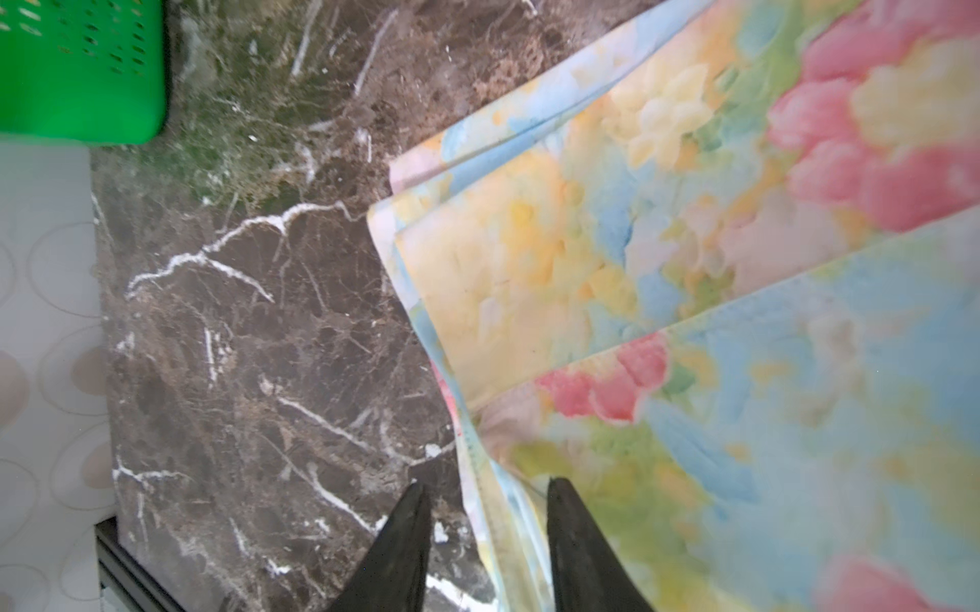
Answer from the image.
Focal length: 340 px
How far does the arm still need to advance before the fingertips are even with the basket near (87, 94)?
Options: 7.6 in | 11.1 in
7.6 in
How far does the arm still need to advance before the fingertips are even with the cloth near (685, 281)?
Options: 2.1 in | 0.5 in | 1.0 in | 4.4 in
1.0 in
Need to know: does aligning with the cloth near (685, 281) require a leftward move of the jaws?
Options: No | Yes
No
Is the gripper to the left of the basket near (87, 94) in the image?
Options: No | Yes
No
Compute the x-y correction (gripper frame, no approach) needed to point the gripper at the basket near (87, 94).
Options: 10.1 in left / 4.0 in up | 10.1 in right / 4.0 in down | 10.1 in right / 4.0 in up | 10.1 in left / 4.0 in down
10.1 in left / 4.0 in up
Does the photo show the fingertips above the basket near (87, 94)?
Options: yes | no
no
